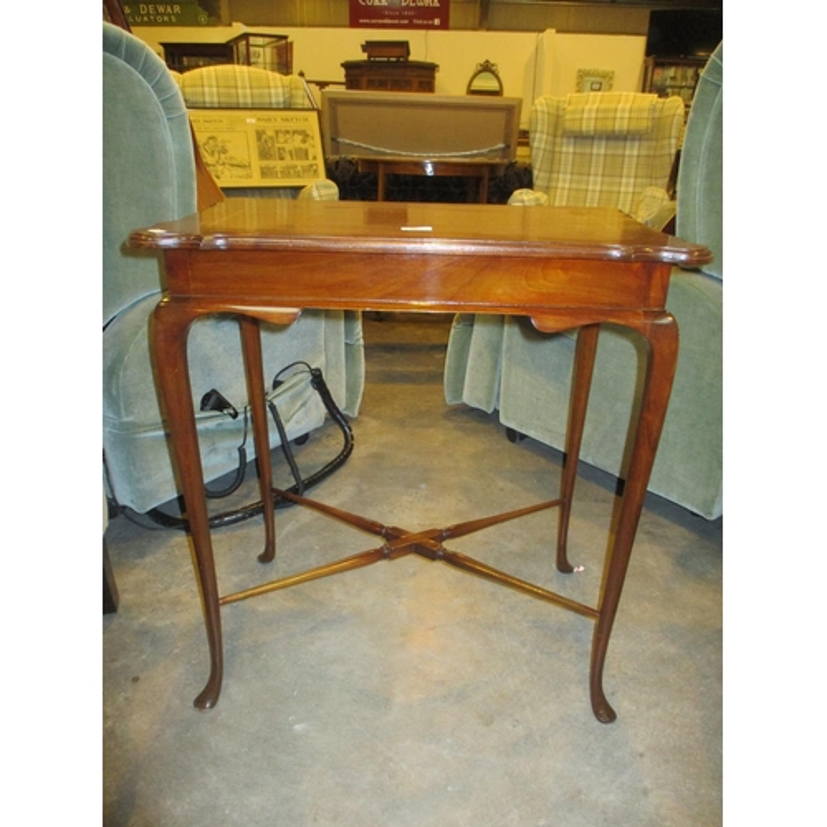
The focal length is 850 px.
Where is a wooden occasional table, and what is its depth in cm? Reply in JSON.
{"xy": [417, 278], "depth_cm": 106.6}
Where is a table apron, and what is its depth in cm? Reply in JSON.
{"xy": [417, 280], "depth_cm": 106.7}
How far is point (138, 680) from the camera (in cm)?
132.5
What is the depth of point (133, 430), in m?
1.54
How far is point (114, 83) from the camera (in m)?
1.41
